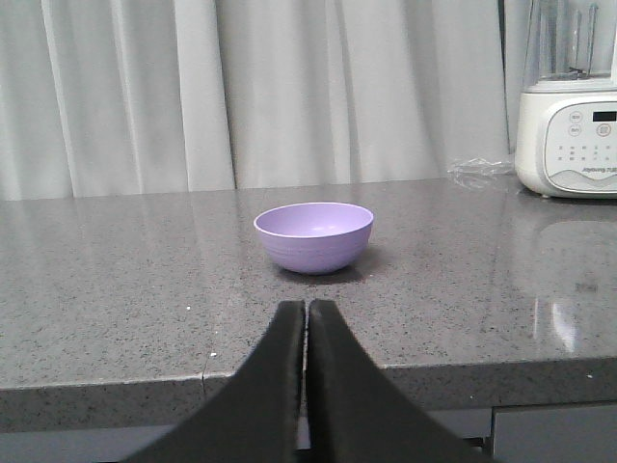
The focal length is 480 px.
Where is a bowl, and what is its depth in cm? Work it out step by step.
Pixel: (313, 238)
Edges: (260, 238), (367, 238)
Span in pixels = 367 − 260 = 107 px
Physical span ≈ 11.2 cm
Distance = focal length × physical span ÷ span in pixels = 480 × 11.2 ÷ 107 = 50.2 cm
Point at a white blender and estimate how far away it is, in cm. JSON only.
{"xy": [566, 145], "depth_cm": 70.7}
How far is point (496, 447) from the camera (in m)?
0.393
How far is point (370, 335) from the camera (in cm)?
40.1
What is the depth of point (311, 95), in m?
0.940
